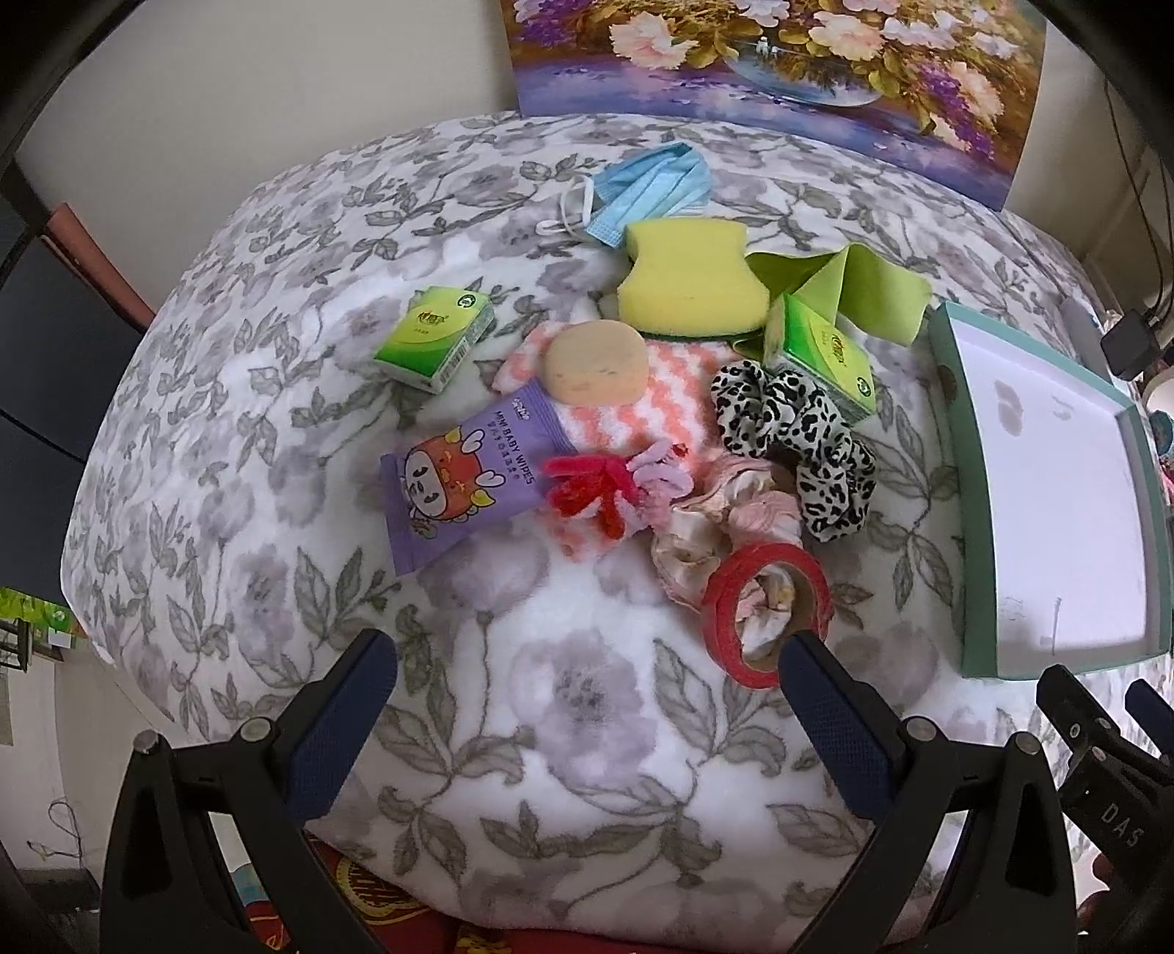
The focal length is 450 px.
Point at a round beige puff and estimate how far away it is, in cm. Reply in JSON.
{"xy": [595, 365], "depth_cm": 18.9}
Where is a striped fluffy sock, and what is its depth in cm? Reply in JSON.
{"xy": [637, 417], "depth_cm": 19.9}
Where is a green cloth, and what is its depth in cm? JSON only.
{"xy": [874, 293], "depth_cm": 17.4}
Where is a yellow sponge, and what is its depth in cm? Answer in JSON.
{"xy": [687, 283], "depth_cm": 20.2}
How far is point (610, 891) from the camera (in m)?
0.151
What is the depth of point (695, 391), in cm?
20.5
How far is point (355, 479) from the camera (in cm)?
23.4
